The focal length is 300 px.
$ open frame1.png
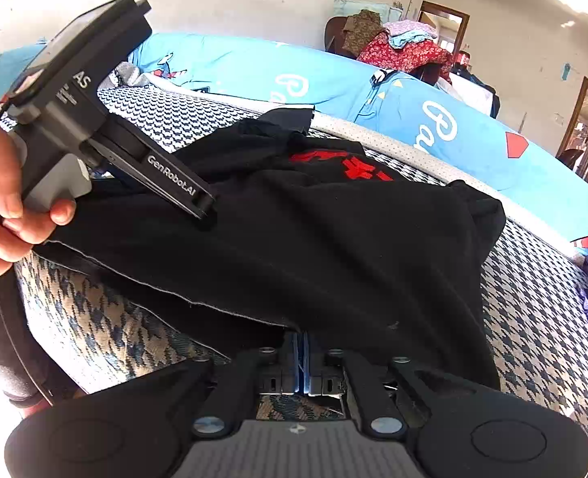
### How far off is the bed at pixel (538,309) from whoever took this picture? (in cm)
26.9 cm or so.

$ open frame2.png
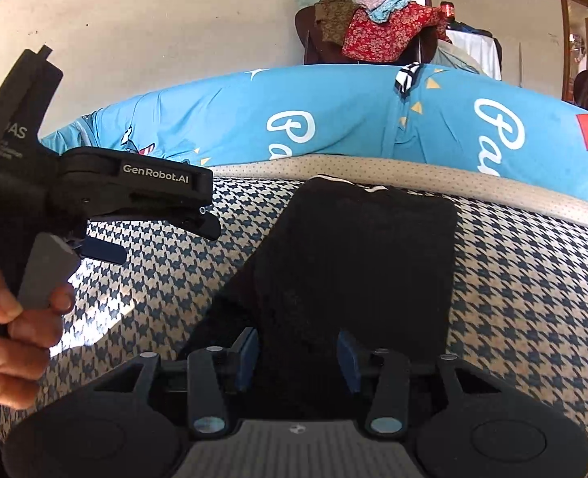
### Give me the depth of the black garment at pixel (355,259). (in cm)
It's about 28.1 cm away.

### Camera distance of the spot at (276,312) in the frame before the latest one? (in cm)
It's roughly 15.4 cm from the lens.

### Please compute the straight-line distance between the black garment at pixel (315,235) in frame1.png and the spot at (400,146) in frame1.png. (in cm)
Straight line: 39.3 cm.

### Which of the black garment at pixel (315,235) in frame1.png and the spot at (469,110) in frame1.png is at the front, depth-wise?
The black garment at pixel (315,235) in frame1.png.

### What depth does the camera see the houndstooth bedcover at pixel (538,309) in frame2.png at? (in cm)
Roughly 21.1 cm.

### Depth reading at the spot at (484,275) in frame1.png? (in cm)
Approximately 29.9 cm.

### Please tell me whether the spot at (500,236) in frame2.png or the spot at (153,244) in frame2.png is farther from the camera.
The spot at (153,244) in frame2.png is the more distant one.

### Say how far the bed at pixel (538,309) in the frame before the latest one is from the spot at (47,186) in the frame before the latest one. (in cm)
About 48.6 cm.

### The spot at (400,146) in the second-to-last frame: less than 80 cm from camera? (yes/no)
yes

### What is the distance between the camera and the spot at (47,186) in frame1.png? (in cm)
That's 14.5 cm.

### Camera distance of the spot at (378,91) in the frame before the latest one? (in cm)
Depth: 56.0 cm.

